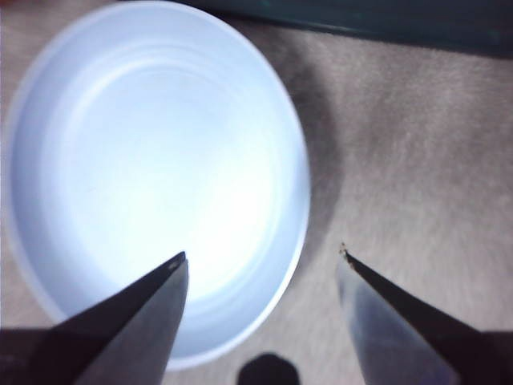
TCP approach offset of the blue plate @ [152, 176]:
11.0 centimeters
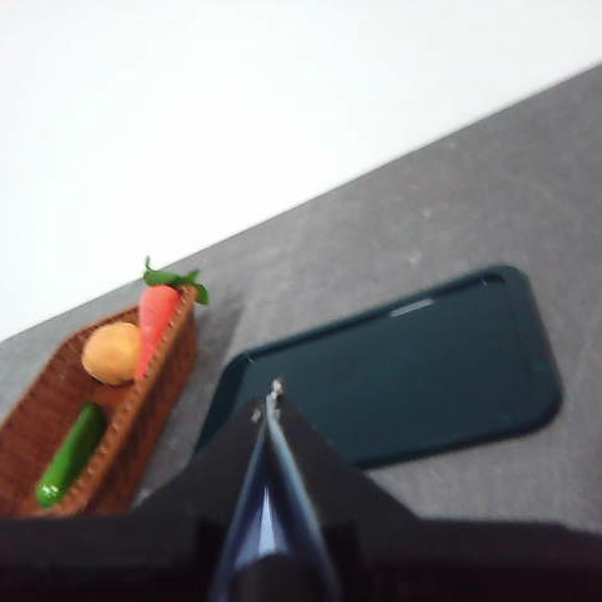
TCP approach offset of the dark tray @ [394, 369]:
26.0 centimeters
